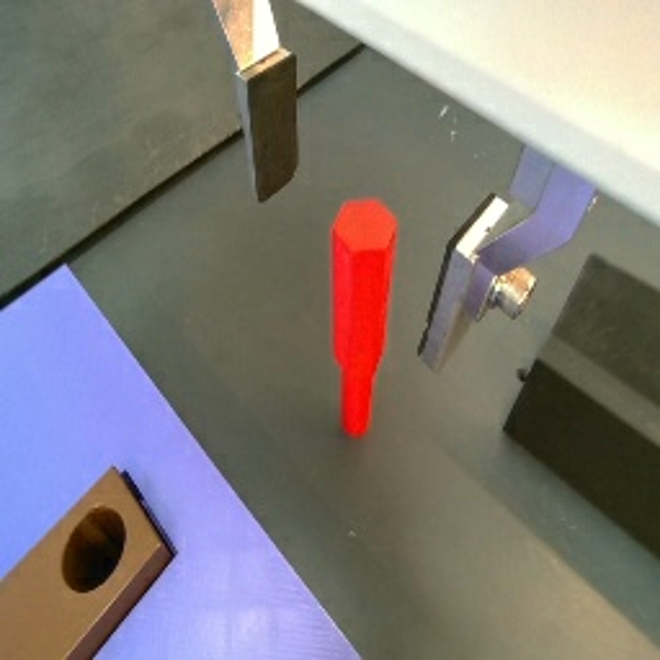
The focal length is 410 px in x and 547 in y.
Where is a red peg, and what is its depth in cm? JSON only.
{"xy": [362, 233], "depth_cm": 13.6}
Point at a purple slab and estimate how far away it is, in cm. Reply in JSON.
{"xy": [73, 403], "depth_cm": 16.1}
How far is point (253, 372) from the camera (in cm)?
23.2
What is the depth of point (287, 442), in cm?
21.0
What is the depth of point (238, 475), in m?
0.202
